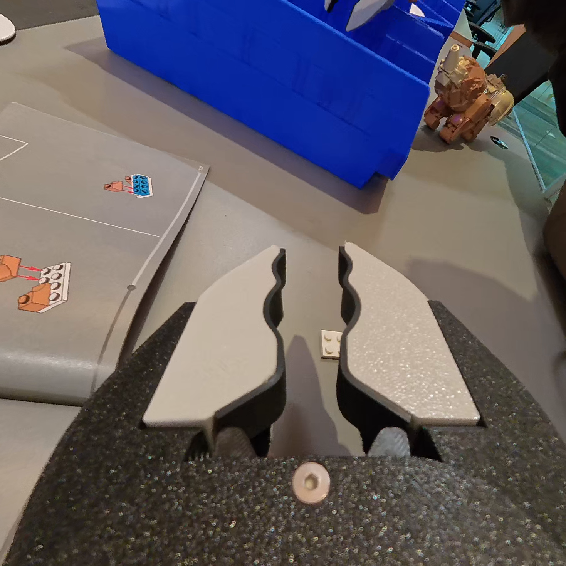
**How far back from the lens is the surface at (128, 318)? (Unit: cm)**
13.5 centimeters

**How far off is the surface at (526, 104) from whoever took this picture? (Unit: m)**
3.614 meters

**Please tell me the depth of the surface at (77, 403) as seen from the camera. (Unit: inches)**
5.2 inches

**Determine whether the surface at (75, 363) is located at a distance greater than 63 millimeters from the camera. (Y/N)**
Y

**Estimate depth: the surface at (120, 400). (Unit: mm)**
71 millimeters

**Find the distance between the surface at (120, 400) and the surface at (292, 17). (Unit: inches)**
9.7 inches

